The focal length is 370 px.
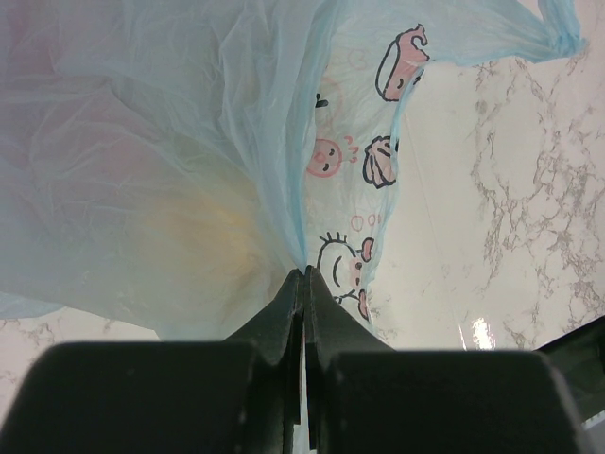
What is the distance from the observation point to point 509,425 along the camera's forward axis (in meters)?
0.030

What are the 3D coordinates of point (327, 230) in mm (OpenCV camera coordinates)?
(16, 1, 298)

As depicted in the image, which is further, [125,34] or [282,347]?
[125,34]

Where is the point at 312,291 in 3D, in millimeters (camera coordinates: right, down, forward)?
(1, 20, 116)

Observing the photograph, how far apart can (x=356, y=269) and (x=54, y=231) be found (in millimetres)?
230

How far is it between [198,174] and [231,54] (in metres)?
0.092

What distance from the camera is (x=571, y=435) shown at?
0.096 feet

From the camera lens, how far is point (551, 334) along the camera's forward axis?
42.3cm

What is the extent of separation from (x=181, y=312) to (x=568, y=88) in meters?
0.432

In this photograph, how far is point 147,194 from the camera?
0.933ft

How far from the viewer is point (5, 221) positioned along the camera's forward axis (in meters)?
0.261

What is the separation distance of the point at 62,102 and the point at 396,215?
284 mm

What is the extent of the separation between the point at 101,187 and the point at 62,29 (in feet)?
0.371

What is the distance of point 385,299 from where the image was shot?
361 mm

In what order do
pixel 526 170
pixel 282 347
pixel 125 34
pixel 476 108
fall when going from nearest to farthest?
pixel 282 347 < pixel 125 34 < pixel 476 108 < pixel 526 170

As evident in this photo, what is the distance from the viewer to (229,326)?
0.308 meters

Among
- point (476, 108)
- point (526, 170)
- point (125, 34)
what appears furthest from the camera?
point (526, 170)

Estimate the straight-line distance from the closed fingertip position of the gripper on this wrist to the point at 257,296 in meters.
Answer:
0.167

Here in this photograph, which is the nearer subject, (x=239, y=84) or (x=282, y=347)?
(x=282, y=347)

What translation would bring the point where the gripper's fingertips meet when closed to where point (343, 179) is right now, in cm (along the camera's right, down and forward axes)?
(3.0, -5.8, 14.9)

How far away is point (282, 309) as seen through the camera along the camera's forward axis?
100mm

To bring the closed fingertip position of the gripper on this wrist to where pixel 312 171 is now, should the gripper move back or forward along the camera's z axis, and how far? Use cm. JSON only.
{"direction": "forward", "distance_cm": 14.9}

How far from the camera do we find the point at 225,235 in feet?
0.982

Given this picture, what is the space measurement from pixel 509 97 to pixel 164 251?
1.148 feet

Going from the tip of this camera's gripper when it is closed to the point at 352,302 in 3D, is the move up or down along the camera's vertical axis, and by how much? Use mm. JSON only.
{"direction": "down", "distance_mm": 40}

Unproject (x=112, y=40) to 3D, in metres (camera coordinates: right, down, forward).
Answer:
(-0.142, -0.137, 0.267)

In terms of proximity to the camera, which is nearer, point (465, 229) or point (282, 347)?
point (282, 347)
